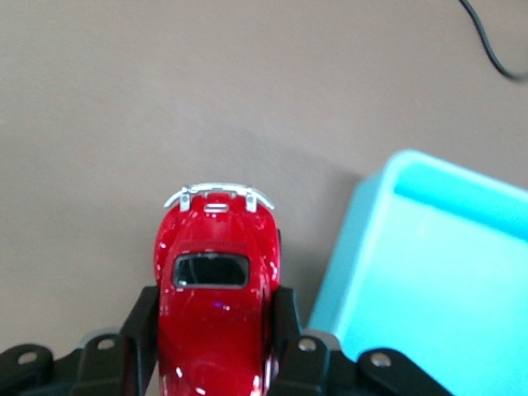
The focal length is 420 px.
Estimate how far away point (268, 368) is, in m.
0.131
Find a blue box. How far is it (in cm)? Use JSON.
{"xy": [457, 267], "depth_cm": 31.7}
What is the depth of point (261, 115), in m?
0.331
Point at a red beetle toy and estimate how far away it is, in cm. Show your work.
Pixel: (217, 248)
Edges: (160, 300), (270, 300)
Size in pixels = 270 − 160 = 110 px
Actual size ≈ 3.5 cm
Depth = focal length × actual size ÷ size in pixels = 420 × 3.5 ÷ 110 = 13.4 cm
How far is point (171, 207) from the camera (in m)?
0.156
